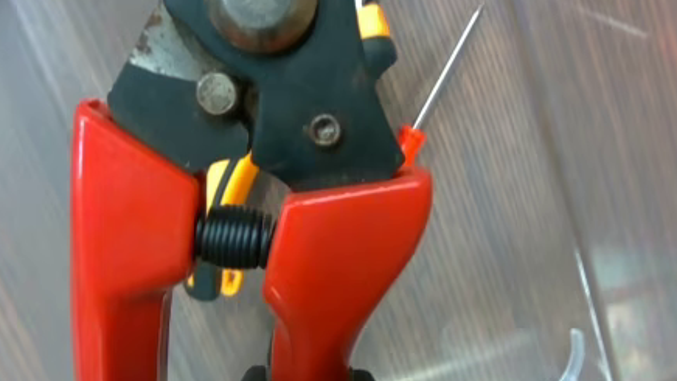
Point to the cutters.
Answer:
(283, 226)

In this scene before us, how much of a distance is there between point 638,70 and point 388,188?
0.164 meters

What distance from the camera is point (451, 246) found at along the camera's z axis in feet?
0.633

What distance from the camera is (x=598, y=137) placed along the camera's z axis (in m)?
0.192

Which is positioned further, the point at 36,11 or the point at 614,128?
the point at 614,128

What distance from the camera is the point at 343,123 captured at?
0.067 metres

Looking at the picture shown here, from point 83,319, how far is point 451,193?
0.145 m

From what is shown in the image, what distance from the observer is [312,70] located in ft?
0.212

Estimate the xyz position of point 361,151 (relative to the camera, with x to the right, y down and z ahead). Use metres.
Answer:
(0.003, -0.005, 0.068)

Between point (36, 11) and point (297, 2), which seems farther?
point (36, 11)

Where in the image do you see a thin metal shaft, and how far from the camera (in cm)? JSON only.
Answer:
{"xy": [449, 62], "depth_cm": 18.3}

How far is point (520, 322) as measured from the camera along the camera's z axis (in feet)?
0.655

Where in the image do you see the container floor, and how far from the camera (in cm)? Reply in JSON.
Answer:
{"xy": [626, 115], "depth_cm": 19.1}

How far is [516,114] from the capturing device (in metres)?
0.188

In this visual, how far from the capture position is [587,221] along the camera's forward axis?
7.72 inches

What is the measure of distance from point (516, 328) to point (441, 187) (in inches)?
2.55

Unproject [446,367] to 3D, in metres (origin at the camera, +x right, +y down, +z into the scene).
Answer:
(0.043, 0.070, 0.200)

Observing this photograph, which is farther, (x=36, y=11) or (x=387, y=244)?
(x=36, y=11)

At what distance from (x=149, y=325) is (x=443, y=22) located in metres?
0.149

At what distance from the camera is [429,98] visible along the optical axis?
184mm
